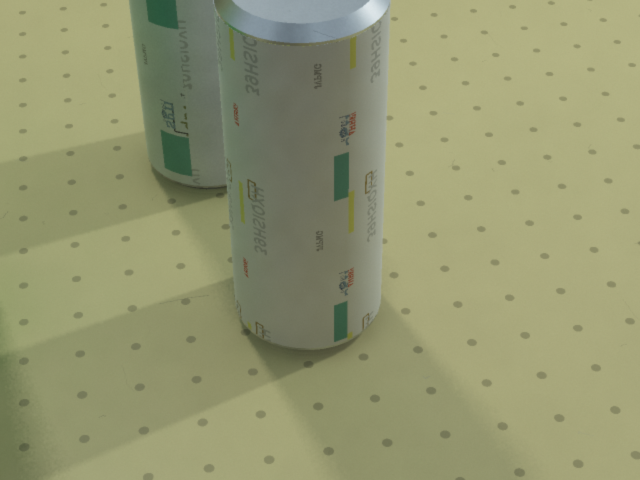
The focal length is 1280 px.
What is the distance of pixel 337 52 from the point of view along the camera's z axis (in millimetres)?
369

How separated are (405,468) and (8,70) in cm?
28.6

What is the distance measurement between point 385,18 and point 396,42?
226 millimetres

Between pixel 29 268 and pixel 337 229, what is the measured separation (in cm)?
13.8

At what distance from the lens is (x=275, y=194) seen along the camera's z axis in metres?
0.40

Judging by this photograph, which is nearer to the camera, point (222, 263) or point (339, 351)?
point (339, 351)

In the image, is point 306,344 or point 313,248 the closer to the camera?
point 313,248

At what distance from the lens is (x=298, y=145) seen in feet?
1.27

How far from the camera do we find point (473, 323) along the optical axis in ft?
1.52

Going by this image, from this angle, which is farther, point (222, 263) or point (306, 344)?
point (222, 263)

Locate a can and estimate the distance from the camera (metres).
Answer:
[305, 163], 0.393 metres

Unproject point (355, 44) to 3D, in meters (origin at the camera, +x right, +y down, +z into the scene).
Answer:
(0.010, -0.057, 0.371)

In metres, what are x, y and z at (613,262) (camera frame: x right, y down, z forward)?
(0.111, 0.009, 0.487)

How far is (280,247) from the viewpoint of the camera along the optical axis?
41.8 cm

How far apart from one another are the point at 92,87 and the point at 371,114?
220 mm

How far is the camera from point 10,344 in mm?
457

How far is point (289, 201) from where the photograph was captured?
1.325 feet

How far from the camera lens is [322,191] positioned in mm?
401
